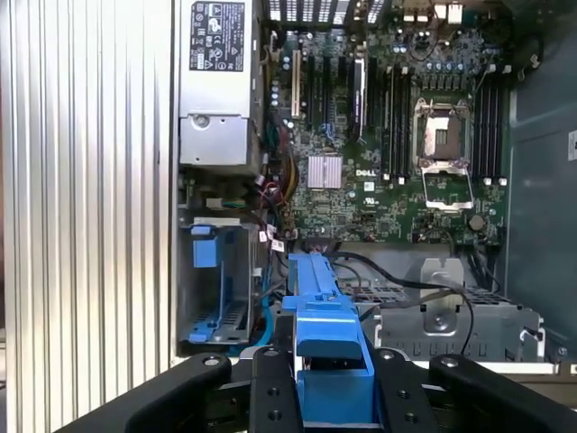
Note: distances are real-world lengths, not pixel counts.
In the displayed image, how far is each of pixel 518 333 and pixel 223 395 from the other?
1.276ft

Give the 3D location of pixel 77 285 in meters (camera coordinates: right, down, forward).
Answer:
(-0.307, 0.093, 0.517)

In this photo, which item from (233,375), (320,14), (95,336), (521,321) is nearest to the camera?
(233,375)

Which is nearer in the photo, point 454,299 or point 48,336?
point 454,299

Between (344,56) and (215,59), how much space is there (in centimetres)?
21.5

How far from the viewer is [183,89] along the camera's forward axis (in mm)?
336

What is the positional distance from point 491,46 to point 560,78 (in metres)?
0.115

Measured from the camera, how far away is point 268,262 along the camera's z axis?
1.388ft

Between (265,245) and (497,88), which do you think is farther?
(497,88)

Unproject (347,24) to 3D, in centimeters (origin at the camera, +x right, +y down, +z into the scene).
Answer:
(7.9, -26.1, 47.1)

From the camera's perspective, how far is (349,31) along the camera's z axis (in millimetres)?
478

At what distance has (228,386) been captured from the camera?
105mm

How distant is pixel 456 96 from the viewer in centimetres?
48.0

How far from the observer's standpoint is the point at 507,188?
19.01 inches

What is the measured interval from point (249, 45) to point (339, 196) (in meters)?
0.228

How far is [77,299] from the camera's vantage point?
51.7 cm

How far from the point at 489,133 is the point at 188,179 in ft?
1.309

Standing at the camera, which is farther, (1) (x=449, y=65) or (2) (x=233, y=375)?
(1) (x=449, y=65)

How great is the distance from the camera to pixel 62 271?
519mm

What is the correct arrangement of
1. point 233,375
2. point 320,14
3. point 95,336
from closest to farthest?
1. point 233,375
2. point 320,14
3. point 95,336

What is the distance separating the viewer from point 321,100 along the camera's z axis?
482 millimetres

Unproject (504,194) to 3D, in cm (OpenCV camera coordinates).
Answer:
(29.7, -3.7, 48.6)

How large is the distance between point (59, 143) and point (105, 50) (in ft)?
0.490
